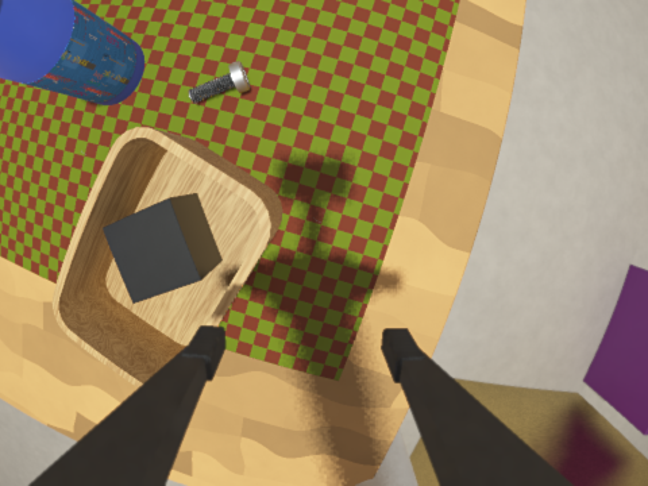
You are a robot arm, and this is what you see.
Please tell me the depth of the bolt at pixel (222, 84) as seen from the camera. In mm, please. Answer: I'd estimate 227mm.
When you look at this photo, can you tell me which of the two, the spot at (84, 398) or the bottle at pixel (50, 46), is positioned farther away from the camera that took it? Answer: the spot at (84, 398)
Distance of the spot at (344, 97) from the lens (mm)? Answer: Its depth is about 246mm.
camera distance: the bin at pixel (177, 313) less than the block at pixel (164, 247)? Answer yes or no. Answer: no
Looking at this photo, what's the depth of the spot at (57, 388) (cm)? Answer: Estimated at 28.9cm.
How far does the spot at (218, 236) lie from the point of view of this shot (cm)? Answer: Approximately 26.0cm.
